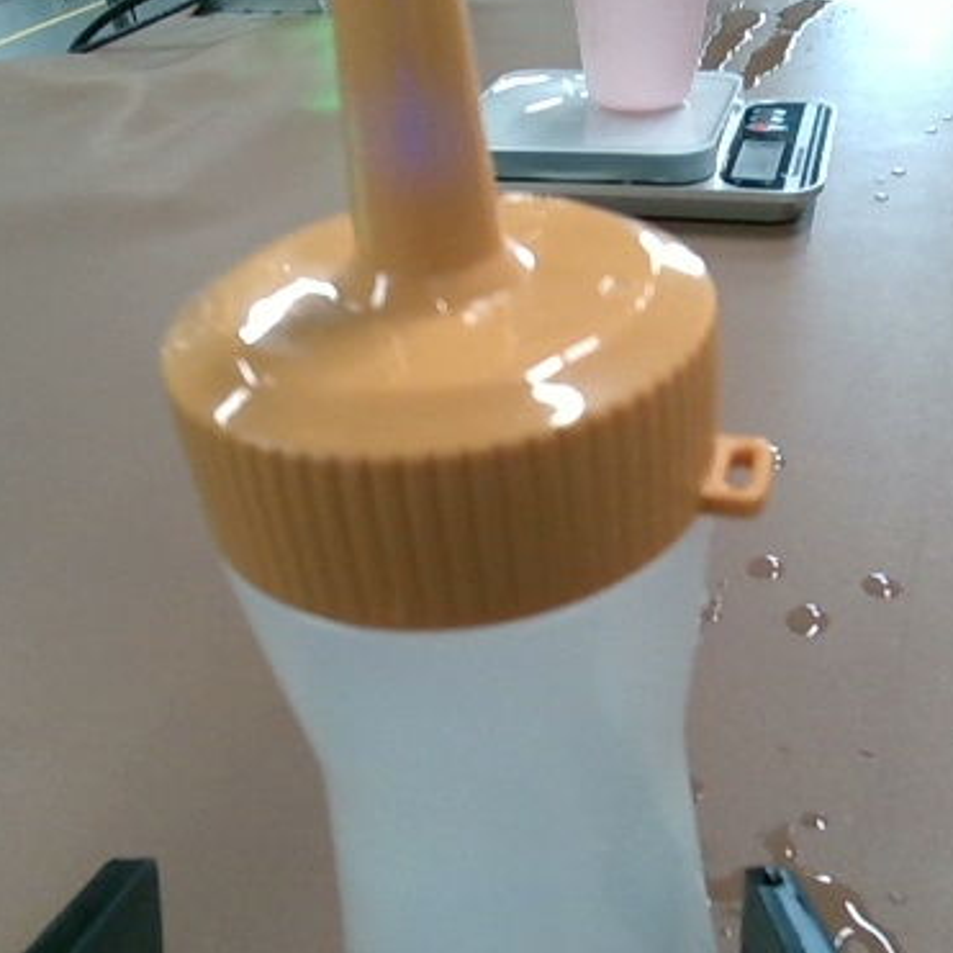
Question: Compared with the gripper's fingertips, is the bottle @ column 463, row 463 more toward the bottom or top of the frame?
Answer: The bottle @ column 463, row 463 is nearer the top of the frame than the gripper's fingertips.

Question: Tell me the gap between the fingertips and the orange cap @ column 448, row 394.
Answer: Looks like 11.4 cm.

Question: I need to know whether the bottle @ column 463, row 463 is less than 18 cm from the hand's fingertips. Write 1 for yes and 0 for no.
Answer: 1

